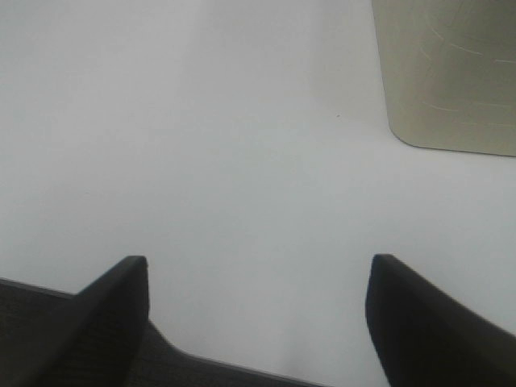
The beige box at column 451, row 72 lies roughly 11 inches from the fingertips.
